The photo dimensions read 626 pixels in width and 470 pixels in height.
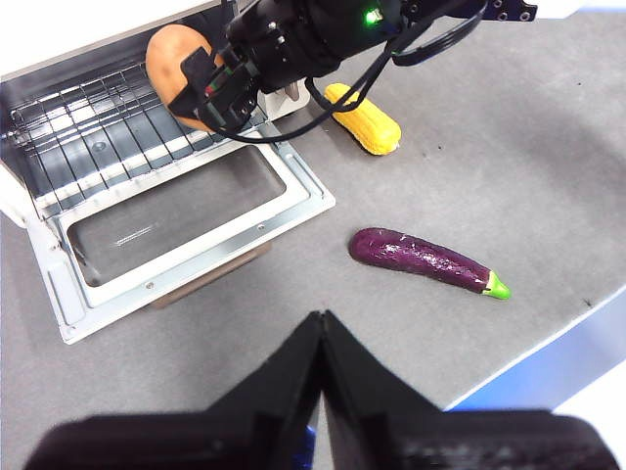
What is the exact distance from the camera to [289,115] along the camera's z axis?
601 millimetres

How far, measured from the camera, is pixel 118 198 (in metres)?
0.487

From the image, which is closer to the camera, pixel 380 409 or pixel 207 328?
pixel 380 409

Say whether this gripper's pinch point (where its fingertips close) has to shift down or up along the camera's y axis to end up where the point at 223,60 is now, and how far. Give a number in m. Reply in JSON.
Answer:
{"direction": "up", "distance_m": 0.166}

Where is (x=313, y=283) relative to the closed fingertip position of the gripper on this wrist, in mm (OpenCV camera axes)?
(-8, 22, 356)

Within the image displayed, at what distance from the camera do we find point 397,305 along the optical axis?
46.6 centimetres

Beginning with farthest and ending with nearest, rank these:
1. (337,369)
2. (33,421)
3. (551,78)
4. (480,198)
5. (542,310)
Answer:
(551,78), (480,198), (542,310), (33,421), (337,369)

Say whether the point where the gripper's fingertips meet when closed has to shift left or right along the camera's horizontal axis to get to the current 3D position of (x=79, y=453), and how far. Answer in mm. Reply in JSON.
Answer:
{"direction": "left", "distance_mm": 29}

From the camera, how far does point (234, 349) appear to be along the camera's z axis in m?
0.445

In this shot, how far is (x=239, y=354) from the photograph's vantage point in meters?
0.442

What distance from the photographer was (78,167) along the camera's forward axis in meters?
0.513

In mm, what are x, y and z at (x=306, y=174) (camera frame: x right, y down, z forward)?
(-15, -68, 494)

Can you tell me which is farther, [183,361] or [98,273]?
[98,273]

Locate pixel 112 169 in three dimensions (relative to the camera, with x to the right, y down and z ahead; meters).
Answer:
(-0.230, -0.073, 0.494)

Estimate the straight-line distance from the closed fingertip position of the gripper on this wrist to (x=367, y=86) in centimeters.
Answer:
32.0

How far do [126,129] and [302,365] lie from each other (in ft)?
1.771

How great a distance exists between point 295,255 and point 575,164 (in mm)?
370

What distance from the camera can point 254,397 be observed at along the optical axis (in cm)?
8.3

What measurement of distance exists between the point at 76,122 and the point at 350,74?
36.8cm

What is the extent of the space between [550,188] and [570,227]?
56 mm

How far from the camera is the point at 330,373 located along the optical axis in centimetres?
10.1

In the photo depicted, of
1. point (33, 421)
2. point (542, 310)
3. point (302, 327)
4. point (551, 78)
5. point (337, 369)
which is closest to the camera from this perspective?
point (337, 369)

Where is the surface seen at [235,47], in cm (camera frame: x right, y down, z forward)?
(-6.5, -14.3, 34.0)

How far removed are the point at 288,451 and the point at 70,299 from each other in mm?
407

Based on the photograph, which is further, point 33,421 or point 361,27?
point 33,421

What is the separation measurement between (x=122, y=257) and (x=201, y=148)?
6.01 inches

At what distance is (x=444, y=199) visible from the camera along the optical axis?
1.753 ft
